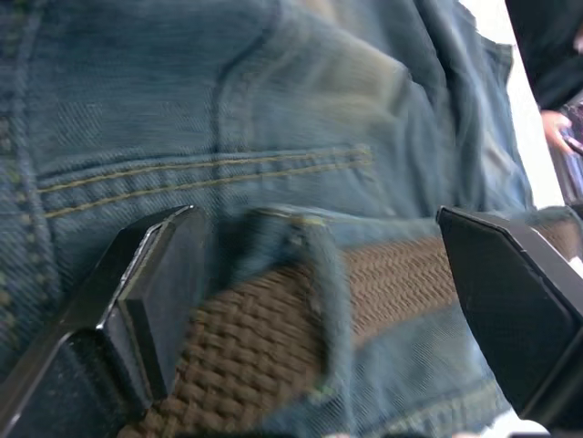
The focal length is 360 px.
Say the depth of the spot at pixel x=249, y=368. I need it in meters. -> The spot at pixel x=249, y=368 sits about 0.081 m away.
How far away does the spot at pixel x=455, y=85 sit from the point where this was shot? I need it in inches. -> Maybe 9.9 in.
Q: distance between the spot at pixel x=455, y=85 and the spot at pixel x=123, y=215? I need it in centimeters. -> Around 24.5 cm.
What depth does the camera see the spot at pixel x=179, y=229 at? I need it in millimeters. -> Around 77 mm.
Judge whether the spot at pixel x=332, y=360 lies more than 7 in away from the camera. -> No.
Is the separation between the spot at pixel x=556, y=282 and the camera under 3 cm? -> No.
